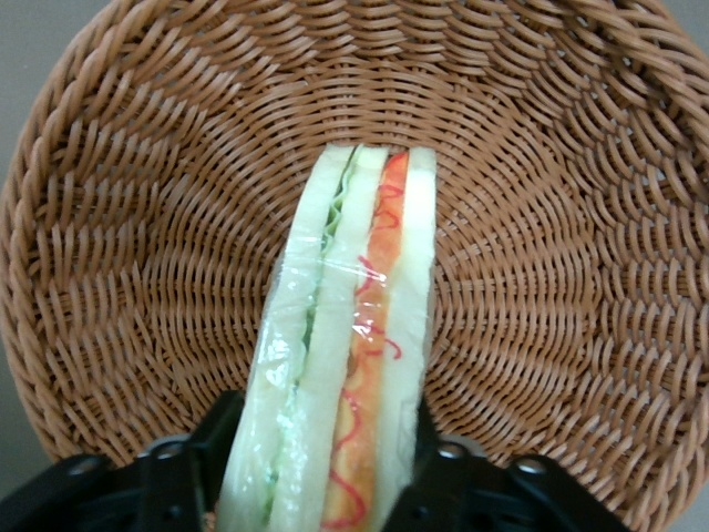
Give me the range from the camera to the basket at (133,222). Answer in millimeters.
198 mm or so.
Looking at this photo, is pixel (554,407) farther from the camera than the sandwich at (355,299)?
yes
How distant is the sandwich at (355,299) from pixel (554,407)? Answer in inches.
My estimate is 5.3 in.
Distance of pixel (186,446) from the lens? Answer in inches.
Somewhere near 4.6 in.
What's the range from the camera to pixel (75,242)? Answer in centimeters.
The camera is 18.2 cm from pixel (75,242).
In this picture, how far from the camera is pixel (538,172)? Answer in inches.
Pixel (538,172) sits about 7.7 in away.
